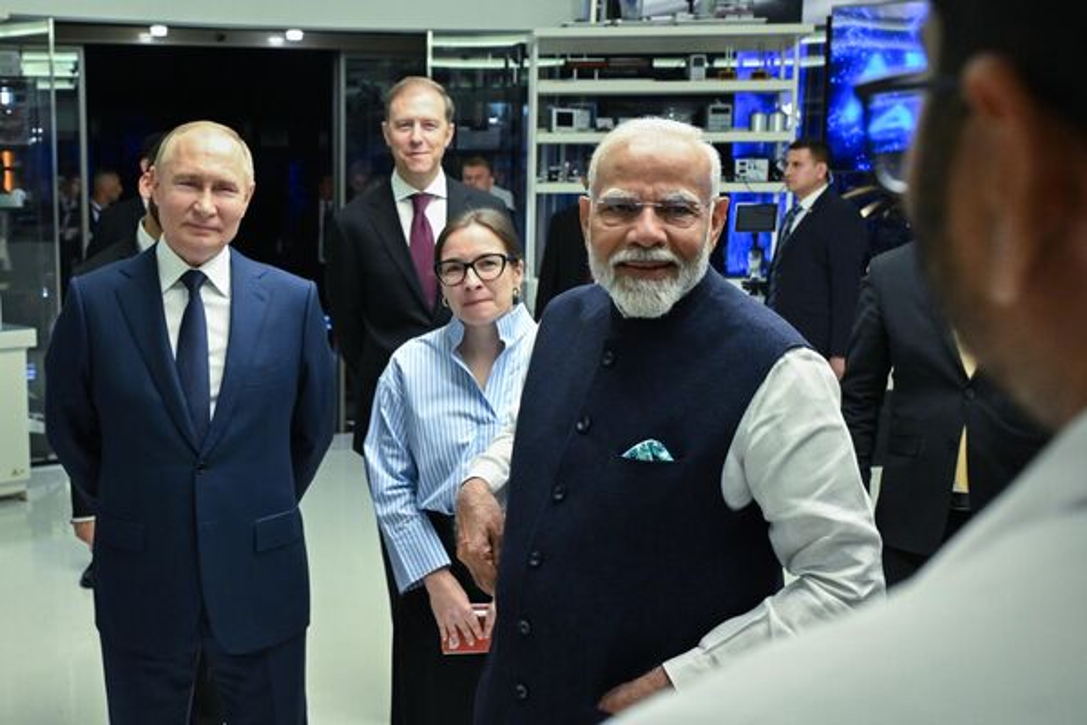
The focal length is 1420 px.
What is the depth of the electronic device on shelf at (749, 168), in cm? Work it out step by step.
Opposite edges: (733, 169), (769, 169)
Actual span ≈ 20.9 cm
Span in the image = 769 - 733 = 36 px
Depth = focal length · actual span / span in the image = 1420 · 20.9 / 36 = 824.4 cm
